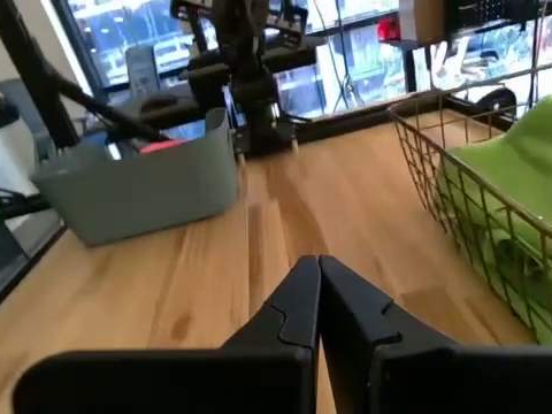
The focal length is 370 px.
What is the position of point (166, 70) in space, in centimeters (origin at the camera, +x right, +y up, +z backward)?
(-101.3, 126.2, -347.6)

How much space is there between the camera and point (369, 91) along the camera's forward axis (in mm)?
3622

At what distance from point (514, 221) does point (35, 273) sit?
57.5 cm

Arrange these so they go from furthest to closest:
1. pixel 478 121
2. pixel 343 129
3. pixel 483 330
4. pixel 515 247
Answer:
pixel 343 129, pixel 478 121, pixel 483 330, pixel 515 247

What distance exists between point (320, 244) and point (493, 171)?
0.20m

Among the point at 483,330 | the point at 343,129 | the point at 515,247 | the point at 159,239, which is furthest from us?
the point at 343,129

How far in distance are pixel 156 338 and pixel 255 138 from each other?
0.47 meters

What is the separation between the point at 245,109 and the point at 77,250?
37.5cm

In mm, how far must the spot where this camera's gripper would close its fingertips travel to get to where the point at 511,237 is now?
163

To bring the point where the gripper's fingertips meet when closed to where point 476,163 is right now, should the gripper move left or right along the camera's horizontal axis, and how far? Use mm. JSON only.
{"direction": "right", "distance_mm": 142}

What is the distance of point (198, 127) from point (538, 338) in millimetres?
1146

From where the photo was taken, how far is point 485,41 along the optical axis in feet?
10.03

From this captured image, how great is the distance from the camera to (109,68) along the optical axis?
3460mm

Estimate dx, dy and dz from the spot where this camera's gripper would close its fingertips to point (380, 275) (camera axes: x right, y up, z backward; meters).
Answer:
(0.084, -0.045, -0.237)

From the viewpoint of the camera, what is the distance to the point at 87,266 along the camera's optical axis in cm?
50.4

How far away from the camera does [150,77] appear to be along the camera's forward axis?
2935mm

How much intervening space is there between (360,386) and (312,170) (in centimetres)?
55.6

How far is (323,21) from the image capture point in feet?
11.09

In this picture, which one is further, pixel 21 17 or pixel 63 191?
pixel 21 17

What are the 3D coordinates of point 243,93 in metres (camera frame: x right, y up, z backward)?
(-0.059, 0.206, -0.682)

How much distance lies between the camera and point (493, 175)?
0.901ft

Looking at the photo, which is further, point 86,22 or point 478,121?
point 86,22

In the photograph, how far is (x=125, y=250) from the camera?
0.52 meters

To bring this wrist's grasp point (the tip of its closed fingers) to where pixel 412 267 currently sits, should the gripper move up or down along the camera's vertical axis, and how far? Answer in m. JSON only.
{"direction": "down", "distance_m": 0.038}

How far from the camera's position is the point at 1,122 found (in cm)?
91.1

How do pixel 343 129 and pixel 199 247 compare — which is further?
pixel 343 129

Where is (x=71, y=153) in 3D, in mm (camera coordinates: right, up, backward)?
(-330, 87, -611)
